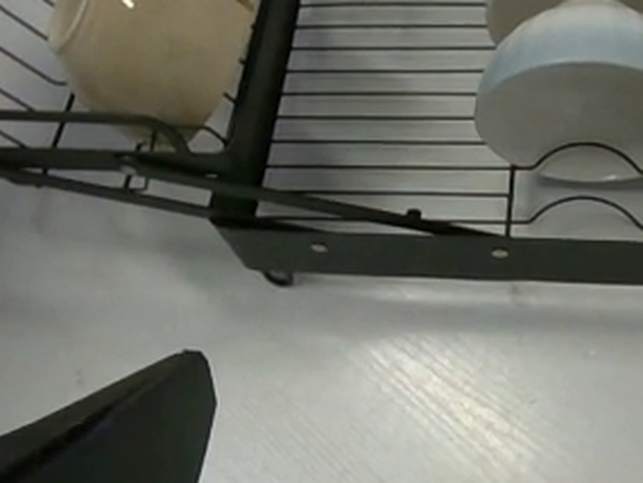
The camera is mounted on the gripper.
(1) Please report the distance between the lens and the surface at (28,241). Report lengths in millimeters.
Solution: It's roughly 596 mm from the lens.
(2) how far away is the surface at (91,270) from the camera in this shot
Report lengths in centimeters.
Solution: 57.4 cm or so.
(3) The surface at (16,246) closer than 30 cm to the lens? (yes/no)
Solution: No.
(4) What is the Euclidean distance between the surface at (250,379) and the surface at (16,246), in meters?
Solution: Roughly 0.185 m.
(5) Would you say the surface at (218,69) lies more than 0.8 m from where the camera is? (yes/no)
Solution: No.
